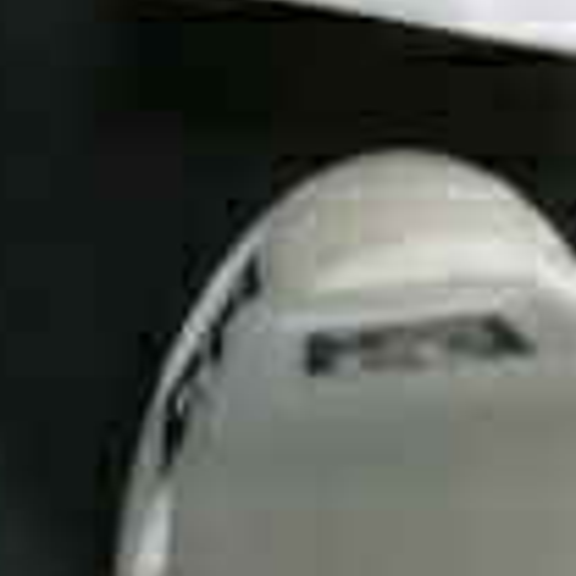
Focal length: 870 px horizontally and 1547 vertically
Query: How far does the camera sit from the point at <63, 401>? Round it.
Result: 6 in
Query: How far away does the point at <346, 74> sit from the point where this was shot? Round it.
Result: 6 in
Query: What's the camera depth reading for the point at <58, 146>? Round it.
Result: 6 in
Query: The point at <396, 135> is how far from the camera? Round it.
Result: 6 in
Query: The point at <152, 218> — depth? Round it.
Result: 6 in
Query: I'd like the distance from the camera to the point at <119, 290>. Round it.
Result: 6 in
